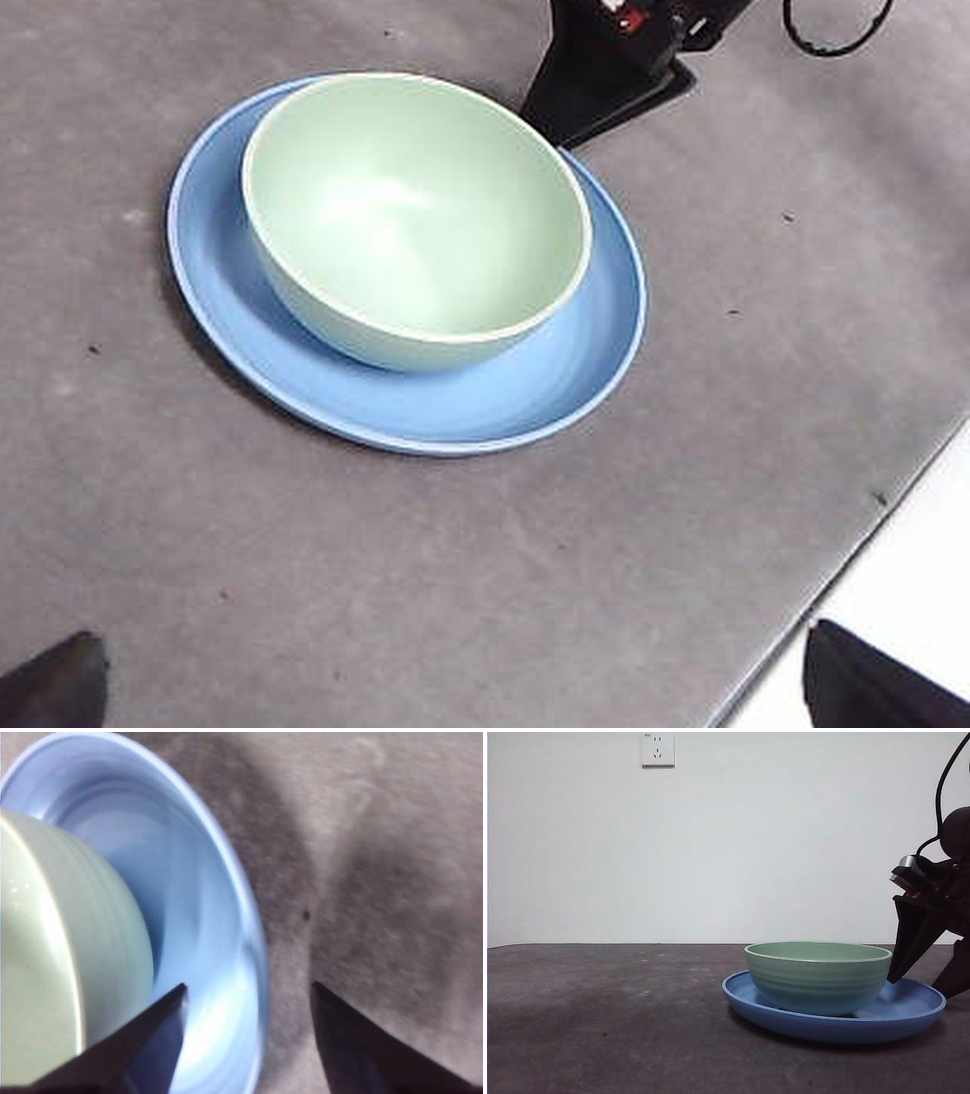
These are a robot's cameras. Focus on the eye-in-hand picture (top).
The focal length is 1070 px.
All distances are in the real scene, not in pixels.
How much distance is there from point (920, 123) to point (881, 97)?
0.026 m

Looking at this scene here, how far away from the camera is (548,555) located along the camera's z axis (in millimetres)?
405

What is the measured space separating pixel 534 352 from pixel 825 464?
137 mm

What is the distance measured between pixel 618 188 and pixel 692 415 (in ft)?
0.439

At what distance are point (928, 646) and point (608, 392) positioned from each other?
0.164 m

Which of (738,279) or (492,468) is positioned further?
(738,279)

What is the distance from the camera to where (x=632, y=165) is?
54.9cm

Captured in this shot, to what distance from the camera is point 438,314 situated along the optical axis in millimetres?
450

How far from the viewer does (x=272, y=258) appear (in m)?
0.386

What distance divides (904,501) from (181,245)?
0.324 m

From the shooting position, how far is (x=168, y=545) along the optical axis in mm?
364

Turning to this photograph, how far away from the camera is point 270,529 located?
37.8cm

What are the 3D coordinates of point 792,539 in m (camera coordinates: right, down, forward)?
(0.126, 0.073, 0.441)

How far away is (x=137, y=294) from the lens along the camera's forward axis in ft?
1.378

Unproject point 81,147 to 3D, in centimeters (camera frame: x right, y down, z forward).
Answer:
(-17.1, -9.2, 45.5)

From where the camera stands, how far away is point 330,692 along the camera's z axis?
0.352m

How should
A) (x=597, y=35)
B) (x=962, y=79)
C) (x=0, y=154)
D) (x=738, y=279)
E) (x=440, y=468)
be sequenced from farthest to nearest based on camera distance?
1. (x=962, y=79)
2. (x=738, y=279)
3. (x=597, y=35)
4. (x=0, y=154)
5. (x=440, y=468)

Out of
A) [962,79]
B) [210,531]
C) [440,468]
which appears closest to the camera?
[210,531]

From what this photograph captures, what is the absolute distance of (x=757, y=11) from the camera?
660 millimetres

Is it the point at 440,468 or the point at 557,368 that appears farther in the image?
the point at 557,368

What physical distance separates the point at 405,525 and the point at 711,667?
12.5 centimetres

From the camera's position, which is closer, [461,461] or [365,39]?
[461,461]

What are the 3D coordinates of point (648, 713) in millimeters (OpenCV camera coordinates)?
(58, 124, 379)
